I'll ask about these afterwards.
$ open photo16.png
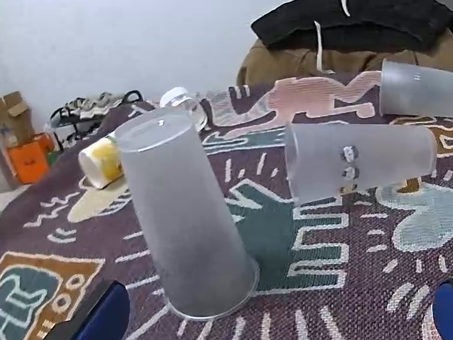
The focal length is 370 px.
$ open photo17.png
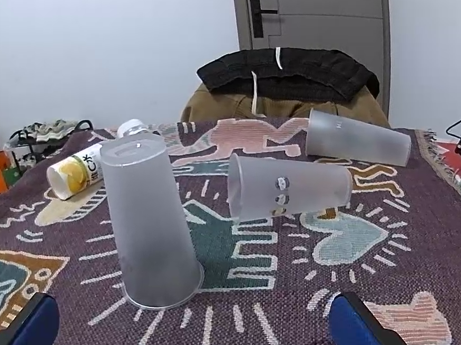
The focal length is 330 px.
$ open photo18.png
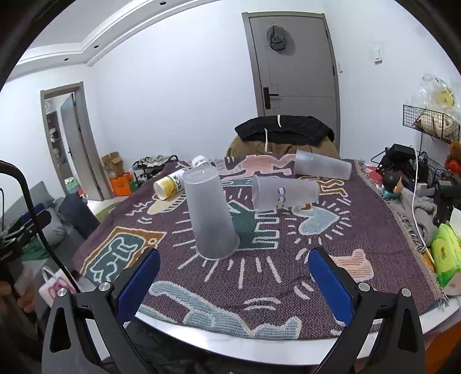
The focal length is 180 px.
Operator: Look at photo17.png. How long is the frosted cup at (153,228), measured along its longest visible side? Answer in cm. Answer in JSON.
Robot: {"result_cm": 16.7}
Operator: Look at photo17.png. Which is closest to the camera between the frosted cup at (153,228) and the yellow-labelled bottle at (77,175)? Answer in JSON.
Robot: {"result": "frosted cup"}
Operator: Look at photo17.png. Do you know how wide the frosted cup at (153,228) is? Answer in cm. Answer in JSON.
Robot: {"result_cm": 6.5}
